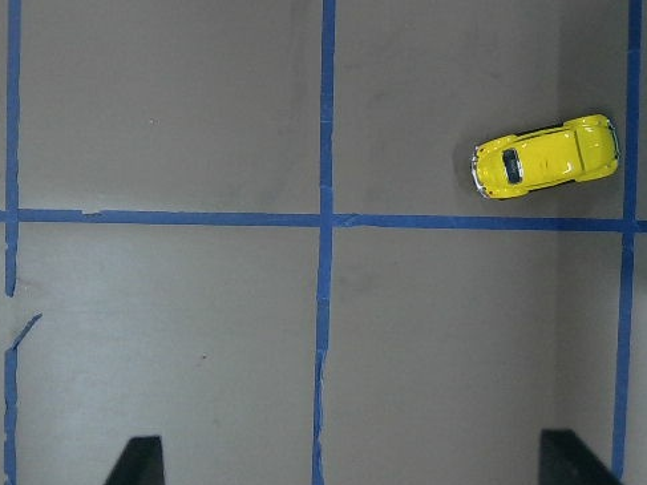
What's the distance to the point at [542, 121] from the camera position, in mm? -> Around 482 mm.
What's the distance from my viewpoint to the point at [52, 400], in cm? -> 48.7 cm or so.
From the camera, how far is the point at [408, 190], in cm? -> About 48.3 cm.
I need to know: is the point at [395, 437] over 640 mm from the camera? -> No
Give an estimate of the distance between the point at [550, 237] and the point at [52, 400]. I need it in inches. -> Roughly 16.4 in.
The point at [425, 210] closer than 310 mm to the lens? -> No
